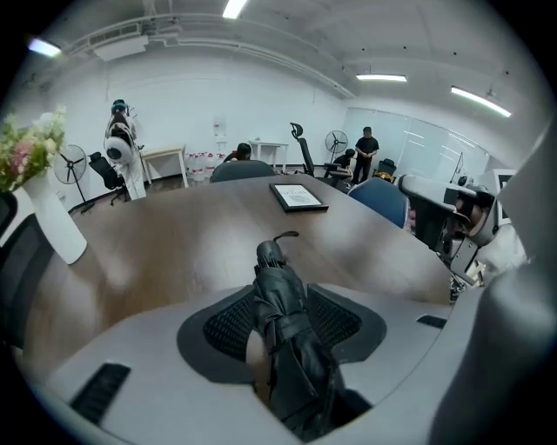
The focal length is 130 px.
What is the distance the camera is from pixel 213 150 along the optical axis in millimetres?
2458

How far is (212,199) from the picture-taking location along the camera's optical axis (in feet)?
1.328

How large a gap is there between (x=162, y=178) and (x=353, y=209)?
3451 millimetres

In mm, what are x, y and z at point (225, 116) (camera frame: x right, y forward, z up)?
(-1113, 2185, 2186)

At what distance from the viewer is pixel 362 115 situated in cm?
307.9

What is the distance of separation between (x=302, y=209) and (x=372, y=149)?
3447 millimetres

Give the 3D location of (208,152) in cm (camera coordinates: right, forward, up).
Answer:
(-151.0, 241.3, 146.8)

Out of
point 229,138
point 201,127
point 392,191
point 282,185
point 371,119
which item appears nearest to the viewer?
point 282,185

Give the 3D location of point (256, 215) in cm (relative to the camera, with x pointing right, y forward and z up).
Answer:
(-6.5, 35.8, 1.6)

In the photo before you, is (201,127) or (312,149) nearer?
(201,127)

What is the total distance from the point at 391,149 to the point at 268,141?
341.7 centimetres

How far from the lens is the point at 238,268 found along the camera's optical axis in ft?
0.735

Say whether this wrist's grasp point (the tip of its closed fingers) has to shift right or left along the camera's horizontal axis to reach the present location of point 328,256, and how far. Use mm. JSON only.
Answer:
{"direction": "right", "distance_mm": 96}

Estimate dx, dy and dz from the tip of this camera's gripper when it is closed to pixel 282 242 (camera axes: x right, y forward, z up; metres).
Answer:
(-0.002, 0.181, 0.008)

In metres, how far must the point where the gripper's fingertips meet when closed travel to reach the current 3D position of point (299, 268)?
0.138

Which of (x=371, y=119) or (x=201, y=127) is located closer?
(x=201, y=127)

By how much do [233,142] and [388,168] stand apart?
4.003 meters

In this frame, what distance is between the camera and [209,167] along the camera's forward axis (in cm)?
236.6

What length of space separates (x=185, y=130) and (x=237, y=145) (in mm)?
1128

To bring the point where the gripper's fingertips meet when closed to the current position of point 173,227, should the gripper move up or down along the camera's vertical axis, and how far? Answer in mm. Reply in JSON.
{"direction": "up", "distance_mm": 39}

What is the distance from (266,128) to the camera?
276.1 centimetres

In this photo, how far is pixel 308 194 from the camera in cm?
48.2

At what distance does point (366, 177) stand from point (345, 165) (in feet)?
2.232

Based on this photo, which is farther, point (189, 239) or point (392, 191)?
point (392, 191)

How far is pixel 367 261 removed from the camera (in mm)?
264

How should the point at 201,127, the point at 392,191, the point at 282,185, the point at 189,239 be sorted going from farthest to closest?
the point at 201,127 > the point at 392,191 > the point at 282,185 > the point at 189,239

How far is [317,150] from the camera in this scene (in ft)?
12.736
